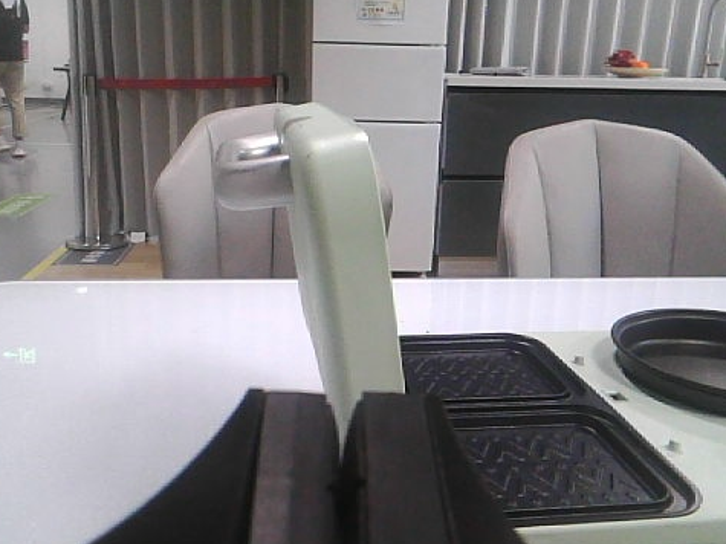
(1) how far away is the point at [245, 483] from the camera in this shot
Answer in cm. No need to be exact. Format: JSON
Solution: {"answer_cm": 9}
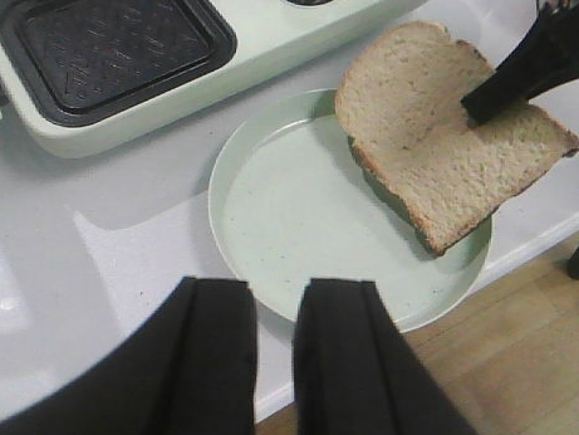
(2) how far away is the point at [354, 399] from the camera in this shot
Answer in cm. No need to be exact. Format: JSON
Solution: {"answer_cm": 8}
